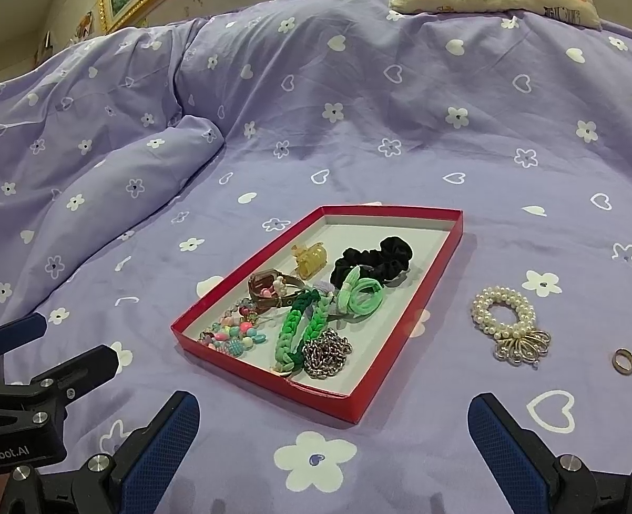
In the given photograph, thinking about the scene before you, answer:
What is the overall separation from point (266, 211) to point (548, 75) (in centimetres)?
57.2

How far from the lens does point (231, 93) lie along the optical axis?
73.1cm

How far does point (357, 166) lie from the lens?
557mm

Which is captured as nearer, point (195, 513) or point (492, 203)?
point (195, 513)

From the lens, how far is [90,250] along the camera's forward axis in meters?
0.549

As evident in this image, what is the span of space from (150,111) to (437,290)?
95.4 centimetres

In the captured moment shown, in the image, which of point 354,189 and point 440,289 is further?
point 354,189

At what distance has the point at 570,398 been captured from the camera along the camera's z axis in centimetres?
15.0

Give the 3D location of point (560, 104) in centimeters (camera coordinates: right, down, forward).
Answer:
(41.9, -28.9, 40.4)

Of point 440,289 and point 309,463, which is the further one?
point 440,289

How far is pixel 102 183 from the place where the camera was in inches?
22.97

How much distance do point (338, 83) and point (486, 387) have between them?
592 mm

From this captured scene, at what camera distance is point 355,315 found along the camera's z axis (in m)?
0.283

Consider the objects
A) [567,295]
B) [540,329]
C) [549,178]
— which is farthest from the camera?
[549,178]

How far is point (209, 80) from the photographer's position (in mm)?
749

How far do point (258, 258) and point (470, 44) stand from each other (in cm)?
54.4

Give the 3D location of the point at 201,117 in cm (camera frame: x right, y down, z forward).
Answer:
(-31.3, -39.1, 79.7)

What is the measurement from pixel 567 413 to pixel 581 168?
45.1 centimetres

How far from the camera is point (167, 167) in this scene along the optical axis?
2.254 feet

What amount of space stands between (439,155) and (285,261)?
331mm

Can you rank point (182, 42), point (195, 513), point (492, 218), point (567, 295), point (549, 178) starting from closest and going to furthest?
point (195, 513) < point (567, 295) < point (492, 218) < point (549, 178) < point (182, 42)

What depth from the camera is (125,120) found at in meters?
0.766

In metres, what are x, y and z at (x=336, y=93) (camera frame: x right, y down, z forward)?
(0.037, -0.328, 0.588)
